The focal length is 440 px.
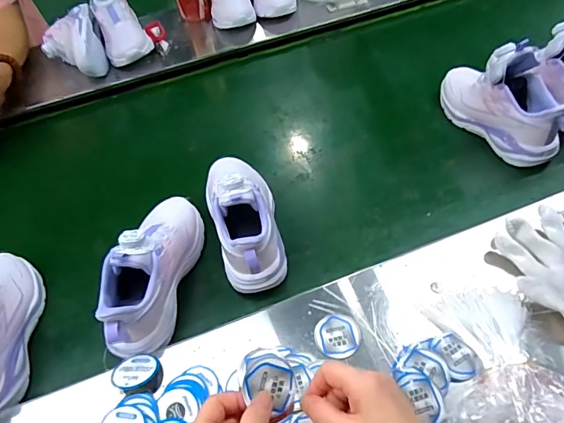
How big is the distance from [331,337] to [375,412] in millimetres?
152

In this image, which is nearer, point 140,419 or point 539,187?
point 140,419

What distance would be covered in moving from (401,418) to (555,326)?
0.25 meters

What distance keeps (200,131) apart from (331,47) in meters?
0.33

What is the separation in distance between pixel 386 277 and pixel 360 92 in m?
0.40

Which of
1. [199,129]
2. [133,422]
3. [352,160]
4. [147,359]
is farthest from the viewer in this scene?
[199,129]

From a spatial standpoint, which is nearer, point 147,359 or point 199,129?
point 147,359

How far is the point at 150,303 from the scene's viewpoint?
0.48 m

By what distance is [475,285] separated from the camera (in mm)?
487

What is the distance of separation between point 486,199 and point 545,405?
0.968 feet

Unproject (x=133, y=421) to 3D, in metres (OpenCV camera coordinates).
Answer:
(-0.144, 0.204, 0.425)

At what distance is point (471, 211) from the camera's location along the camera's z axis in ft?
1.95

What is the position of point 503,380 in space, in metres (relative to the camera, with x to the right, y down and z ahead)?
(0.204, 0.156, 0.403)

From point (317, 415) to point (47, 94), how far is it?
33.83 inches

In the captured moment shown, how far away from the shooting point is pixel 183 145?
0.73 metres

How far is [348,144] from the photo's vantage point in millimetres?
711

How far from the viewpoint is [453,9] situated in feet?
3.06

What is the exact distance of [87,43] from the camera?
0.78m

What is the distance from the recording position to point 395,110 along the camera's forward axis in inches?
29.53

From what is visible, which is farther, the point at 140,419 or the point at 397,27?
the point at 397,27

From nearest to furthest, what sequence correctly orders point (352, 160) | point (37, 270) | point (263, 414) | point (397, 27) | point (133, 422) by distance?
point (263, 414) < point (133, 422) < point (37, 270) < point (352, 160) < point (397, 27)

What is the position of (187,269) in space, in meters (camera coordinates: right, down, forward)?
(-0.122, 0.075, 0.563)

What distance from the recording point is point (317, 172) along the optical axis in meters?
0.68
